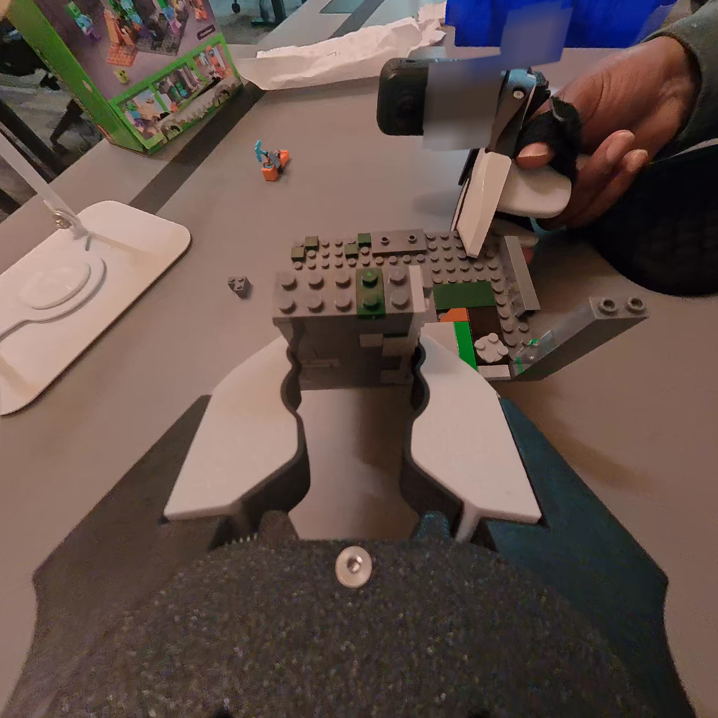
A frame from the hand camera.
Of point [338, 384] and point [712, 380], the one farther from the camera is point [712, 380].
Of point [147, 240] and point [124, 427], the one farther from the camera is point [147, 240].
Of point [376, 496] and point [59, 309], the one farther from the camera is point [59, 309].
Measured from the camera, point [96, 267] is 0.295 m away.
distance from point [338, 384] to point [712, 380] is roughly 0.243 m
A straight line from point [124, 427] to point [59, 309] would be 0.146 m long.
